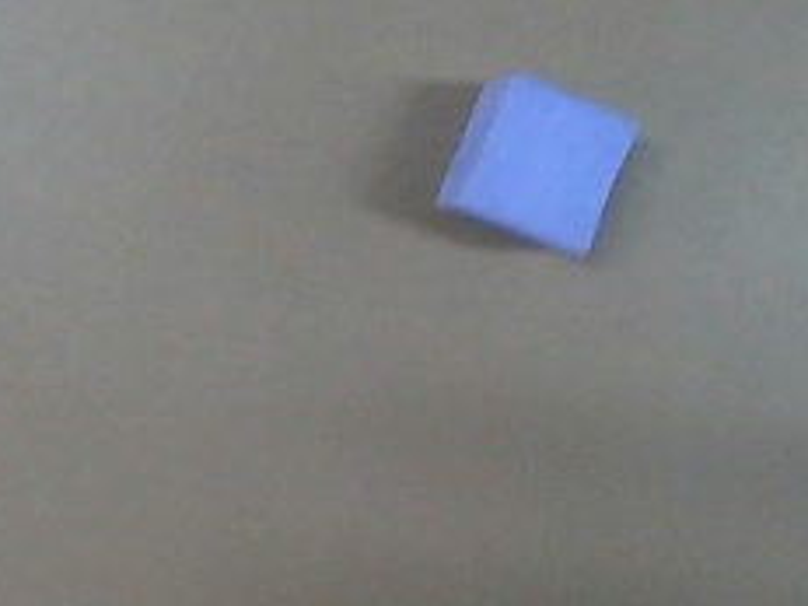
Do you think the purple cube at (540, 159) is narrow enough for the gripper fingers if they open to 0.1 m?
yes
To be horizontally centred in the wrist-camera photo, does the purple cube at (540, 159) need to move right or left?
left
